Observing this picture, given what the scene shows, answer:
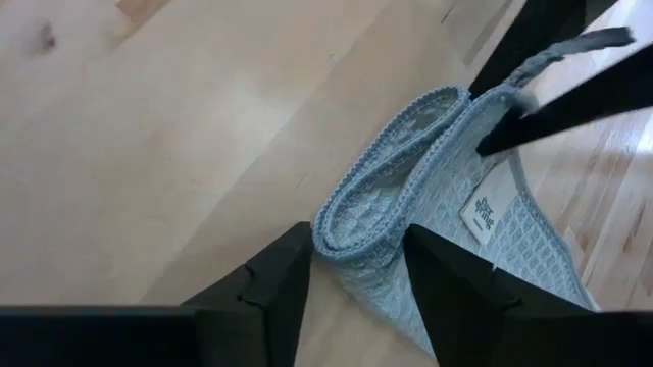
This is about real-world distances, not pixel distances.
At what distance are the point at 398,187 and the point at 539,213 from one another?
0.322ft

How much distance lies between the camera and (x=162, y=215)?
0.088m

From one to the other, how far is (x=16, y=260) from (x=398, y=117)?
115mm

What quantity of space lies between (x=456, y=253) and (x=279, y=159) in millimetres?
58

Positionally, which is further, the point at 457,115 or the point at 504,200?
the point at 504,200

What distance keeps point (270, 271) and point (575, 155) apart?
214mm

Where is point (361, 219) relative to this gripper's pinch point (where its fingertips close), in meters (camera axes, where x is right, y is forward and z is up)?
(0.001, 0.003, 0.008)

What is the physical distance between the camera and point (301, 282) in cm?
8.9

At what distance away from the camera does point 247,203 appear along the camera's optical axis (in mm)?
100

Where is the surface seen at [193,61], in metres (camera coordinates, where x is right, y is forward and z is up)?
(-0.037, 0.089, 0.034)

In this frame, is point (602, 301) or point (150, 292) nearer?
point (150, 292)

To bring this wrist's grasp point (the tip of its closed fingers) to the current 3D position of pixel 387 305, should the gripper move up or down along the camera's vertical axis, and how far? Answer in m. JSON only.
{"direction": "down", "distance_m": 0.025}

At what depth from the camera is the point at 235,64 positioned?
0.310 ft

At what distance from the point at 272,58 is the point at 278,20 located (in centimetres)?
1.2

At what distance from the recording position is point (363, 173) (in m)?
0.115

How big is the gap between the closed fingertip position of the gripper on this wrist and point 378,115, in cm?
4.8

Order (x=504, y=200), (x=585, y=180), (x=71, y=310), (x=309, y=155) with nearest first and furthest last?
(x=71, y=310), (x=309, y=155), (x=504, y=200), (x=585, y=180)

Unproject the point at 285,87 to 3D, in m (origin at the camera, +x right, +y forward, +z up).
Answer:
(-0.014, 0.103, 0.031)

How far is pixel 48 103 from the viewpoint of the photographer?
74 millimetres

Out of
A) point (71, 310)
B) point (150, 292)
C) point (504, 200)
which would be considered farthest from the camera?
point (504, 200)

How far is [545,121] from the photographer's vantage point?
0.104 m

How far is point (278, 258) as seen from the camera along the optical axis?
0.258 feet

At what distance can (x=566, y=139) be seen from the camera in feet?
0.642

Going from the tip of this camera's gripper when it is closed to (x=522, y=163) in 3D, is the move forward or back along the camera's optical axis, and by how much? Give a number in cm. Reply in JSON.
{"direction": "forward", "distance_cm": 6.3}

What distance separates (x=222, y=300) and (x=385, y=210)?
0.066m

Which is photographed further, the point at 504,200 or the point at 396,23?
the point at 504,200

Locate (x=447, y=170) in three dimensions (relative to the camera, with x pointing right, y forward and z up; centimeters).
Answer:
(4.5, 12.5, 0.7)
